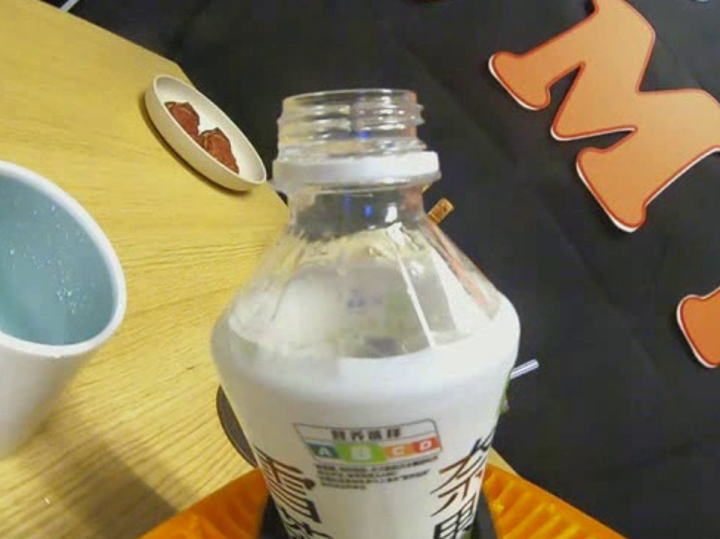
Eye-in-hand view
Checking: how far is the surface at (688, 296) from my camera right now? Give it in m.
0.604

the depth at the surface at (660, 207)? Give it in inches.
23.7

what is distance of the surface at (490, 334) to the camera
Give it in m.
0.078

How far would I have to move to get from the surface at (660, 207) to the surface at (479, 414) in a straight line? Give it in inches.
26.7

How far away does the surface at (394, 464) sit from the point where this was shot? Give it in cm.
7.7

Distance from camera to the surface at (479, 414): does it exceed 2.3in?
Yes.

